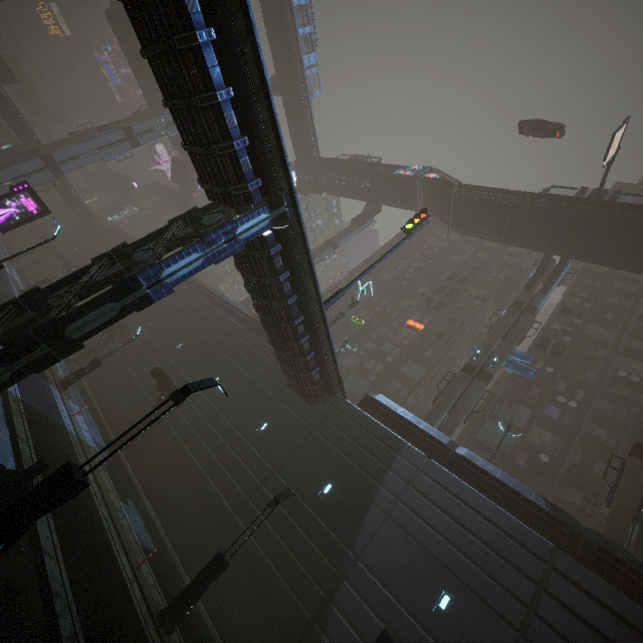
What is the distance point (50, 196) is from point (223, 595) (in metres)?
88.9

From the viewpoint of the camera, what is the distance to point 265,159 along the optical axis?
1110 cm

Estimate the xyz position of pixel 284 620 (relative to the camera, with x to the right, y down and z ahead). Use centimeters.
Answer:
(-154, 1254, 1349)

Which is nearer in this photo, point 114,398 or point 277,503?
point 277,503

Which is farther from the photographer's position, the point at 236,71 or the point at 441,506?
the point at 441,506

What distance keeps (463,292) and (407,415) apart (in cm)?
2682

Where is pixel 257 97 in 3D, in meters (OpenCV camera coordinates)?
(-2.06, -7.21, 10.37)

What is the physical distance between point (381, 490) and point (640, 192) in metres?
61.4

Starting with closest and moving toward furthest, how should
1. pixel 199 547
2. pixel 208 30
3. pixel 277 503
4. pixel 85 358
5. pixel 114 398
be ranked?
pixel 208 30 < pixel 277 503 < pixel 199 547 < pixel 114 398 < pixel 85 358

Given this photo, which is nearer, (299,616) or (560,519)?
(299,616)

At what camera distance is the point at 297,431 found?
64.3ft

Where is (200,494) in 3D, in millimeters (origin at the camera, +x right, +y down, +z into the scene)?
(-6772, 9695, 17984)

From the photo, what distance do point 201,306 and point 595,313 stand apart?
1658 inches

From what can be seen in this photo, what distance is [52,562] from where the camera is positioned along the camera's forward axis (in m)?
8.34

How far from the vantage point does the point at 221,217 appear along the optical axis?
13.7m

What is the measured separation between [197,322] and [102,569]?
21.5 m

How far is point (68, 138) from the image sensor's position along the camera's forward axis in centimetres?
4222

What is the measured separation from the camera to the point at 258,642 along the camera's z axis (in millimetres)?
13258

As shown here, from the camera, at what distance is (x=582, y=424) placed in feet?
90.0

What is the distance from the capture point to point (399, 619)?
12797mm

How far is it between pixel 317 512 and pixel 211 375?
12984 millimetres

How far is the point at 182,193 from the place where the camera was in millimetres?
58562

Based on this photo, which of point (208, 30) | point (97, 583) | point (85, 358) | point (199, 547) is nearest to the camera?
point (208, 30)
